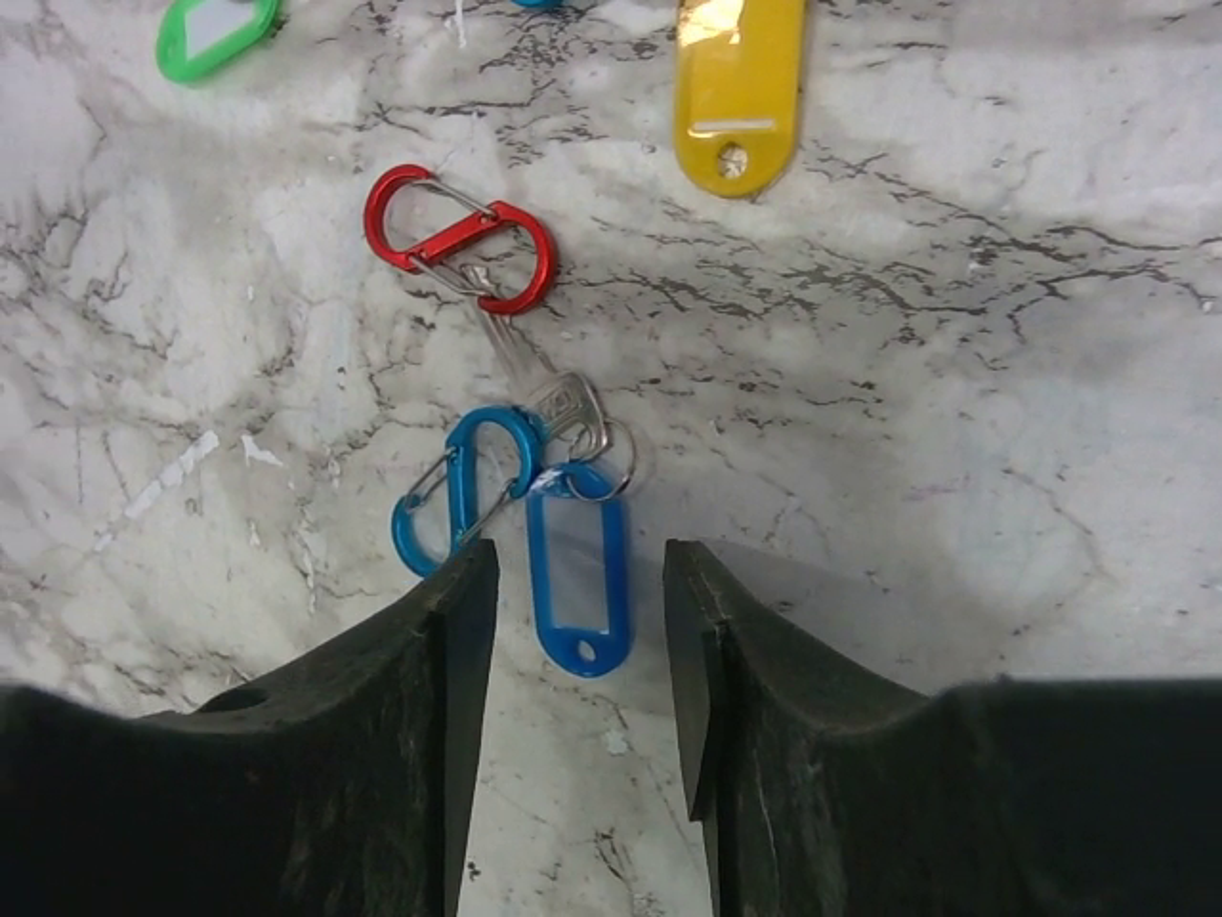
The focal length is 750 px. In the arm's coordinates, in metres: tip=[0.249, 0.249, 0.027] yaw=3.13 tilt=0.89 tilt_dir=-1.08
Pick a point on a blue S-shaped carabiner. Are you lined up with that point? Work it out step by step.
Blue S-shaped carabiner: pixel (461, 457)
Spot straight below the gripper: (611, 541)
Error right in the picture ≈ -0.039 m
Error up in the picture ≈ 0.016 m
Picture right, in the arm's axes = (cos(yaw), sin(yaw)) = (cos(3.13), sin(3.13)) = (-1.000, 0.012)
Picture up, in the arm's axes = (-sin(yaw), cos(yaw)) = (-0.012, -1.000)
Move = error right * picture right + error up * picture up = -0.039 * (-1.000, 0.012) + 0.016 * (-0.012, -1.000) = (0.039, -0.016) m
New position = tip + move = (0.249, 0.249) + (0.039, -0.016) = (0.288, 0.233) m
Distance to move = sqrt(0.039^2 + (-0.016)^2) = 0.042 m
Lined up (within 0.02 m)? 0.042 >= 0.02, so no
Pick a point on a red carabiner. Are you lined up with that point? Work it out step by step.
Red carabiner: pixel (489, 218)
Spot straight below the gripper: (611, 541)
Error right in the picture ≈ -0.026 m
Error up in the picture ≈ 0.068 m
Picture right, in the arm's axes = (cos(yaw), sin(yaw)) = (cos(3.13), sin(3.13)) = (-1.000, 0.012)
Picture up, in the arm's axes = (-sin(yaw), cos(yaw)) = (-0.012, -1.000)
Move = error right * picture right + error up * picture up = -0.026 * (-1.000, 0.012) + 0.068 * (-0.012, -1.000) = (0.025, -0.068) m
New position = tip + move = (0.249, 0.249) + (0.025, -0.068) = (0.274, 0.181) m
Distance to move = sqrt(0.025^2 + (-0.068)^2) = 0.072 m
Lined up (within 0.02 m)? 0.072 >= 0.02, so no
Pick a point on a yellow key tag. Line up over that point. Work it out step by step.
Yellow key tag: pixel (739, 46)
Spot straight below the gripper: (611, 541)
Error right in the picture ≈ 0.029 m
Error up in the picture ≈ 0.091 m
Picture right, in the arm's axes = (cos(yaw), sin(yaw)) = (cos(3.13), sin(3.13)) = (-1.000, 0.012)
Picture up, in the arm's axes = (-sin(yaw), cos(yaw)) = (-0.012, -1.000)
Move = error right * picture right + error up * picture up = 0.029 * (-1.000, 0.012) + 0.091 * (-0.012, -1.000) = (-0.030, -0.091) m
New position = tip + move = (0.249, 0.249) + (-0.030, -0.091) = (0.219, 0.158) m
Distance to move = sqrt((-0.030)^2 + (-0.091)^2) = 0.096 m
Lined up before the move (within 0.02 m)? 0.096 >= 0.02, so no
